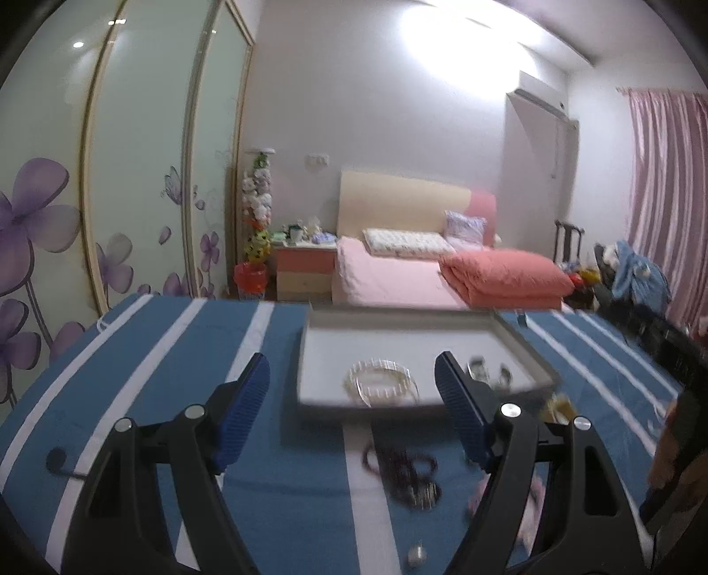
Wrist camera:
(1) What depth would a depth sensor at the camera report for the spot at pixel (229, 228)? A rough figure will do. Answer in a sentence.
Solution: Looking through the camera, the spot at pixel (229, 228) is about 2.0 m away.
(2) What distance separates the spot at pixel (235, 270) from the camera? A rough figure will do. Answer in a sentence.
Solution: The z-distance from the camera to the spot at pixel (235, 270) is 1.9 m.
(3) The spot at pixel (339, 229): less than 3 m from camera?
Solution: Yes
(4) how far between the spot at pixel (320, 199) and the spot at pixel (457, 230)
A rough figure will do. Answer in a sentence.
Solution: The vector from the spot at pixel (320, 199) to the spot at pixel (457, 230) has a length of 1.2 m.
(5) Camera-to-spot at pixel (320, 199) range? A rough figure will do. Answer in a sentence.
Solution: The depth of the spot at pixel (320, 199) is 2.2 m.
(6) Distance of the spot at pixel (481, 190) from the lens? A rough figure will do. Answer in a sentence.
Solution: The distance from the camera to the spot at pixel (481, 190) is 2.3 m.
